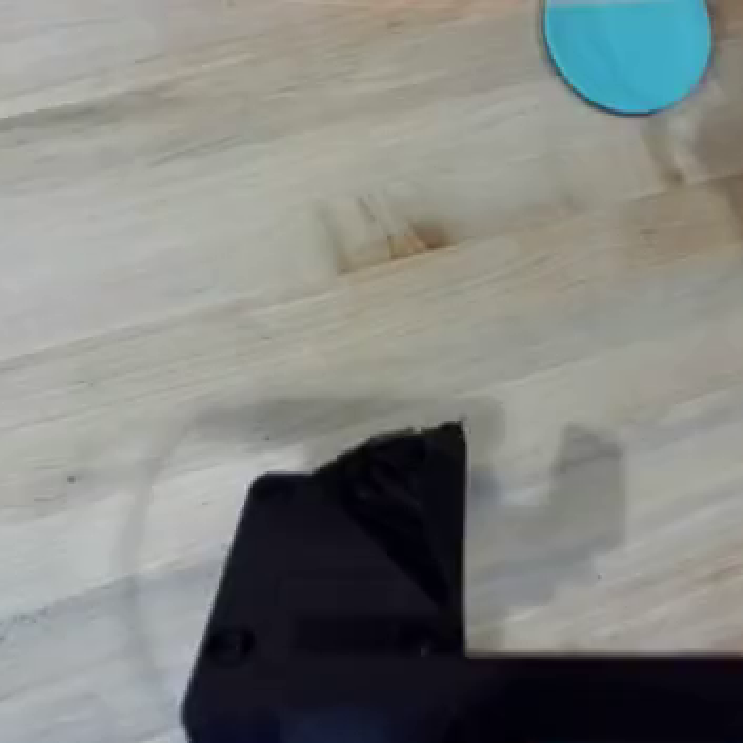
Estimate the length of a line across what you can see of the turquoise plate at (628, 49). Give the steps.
Real size ≈ 11.2 cm
Edge pixels: (548, 58), (710, 58)
Size in pixels = 710 − 548 = 162 px
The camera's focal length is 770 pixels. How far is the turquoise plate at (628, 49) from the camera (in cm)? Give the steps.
Distance from the camera = focal length × real size ÷ size in pixels = 770 × 11.2 ÷ 162 = 53.2 cm
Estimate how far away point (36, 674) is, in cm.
42.6
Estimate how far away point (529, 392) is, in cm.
48.3
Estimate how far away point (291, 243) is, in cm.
46.7
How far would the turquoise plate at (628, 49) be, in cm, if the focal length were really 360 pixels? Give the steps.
Distance from the camera = focal length × real size ÷ size in pixels = 360 × 11.2 ÷ 162 = 24.9 cm
